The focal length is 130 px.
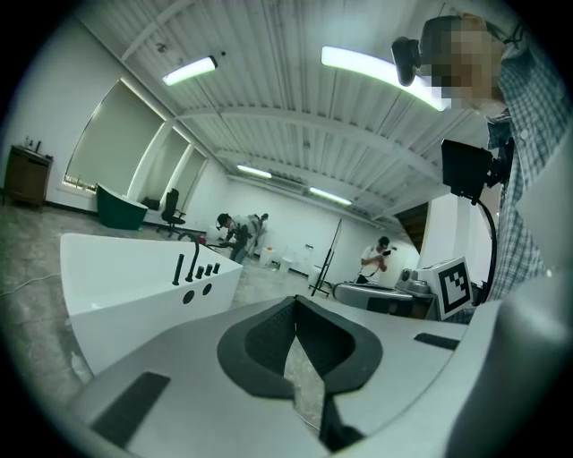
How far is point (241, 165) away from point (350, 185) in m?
3.27

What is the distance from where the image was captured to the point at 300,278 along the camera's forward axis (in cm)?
417.7

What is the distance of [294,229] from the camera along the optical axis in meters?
4.84

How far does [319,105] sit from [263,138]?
159.6 centimetres

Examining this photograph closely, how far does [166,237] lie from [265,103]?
354.0cm

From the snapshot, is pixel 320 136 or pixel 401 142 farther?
pixel 320 136

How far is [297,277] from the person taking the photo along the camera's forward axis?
13.536ft

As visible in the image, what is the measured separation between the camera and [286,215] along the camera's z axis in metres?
4.91

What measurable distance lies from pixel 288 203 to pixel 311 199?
0.88 meters

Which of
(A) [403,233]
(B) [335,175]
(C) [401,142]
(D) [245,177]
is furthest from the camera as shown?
(D) [245,177]

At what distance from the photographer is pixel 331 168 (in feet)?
9.77

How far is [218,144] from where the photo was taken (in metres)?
3.51

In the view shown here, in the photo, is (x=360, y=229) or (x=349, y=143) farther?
(x=360, y=229)

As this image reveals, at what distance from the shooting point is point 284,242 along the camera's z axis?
190.34 inches

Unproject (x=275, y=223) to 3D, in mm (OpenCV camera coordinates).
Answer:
(-588, -171, 4925)

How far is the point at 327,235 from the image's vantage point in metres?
4.70

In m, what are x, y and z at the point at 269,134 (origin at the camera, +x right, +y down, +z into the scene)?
(-0.453, -1.974, 2.513)
